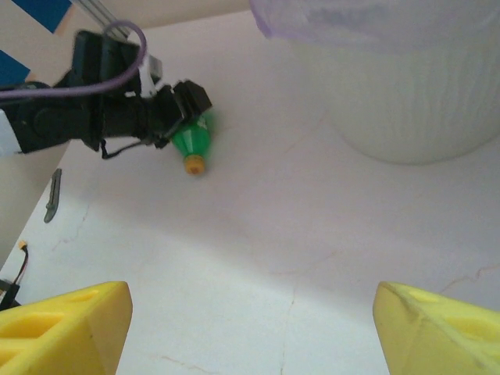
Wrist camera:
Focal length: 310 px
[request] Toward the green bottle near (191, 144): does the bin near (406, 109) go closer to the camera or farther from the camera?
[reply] farther
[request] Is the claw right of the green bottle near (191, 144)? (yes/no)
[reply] yes
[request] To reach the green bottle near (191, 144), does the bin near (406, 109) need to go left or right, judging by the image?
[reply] left
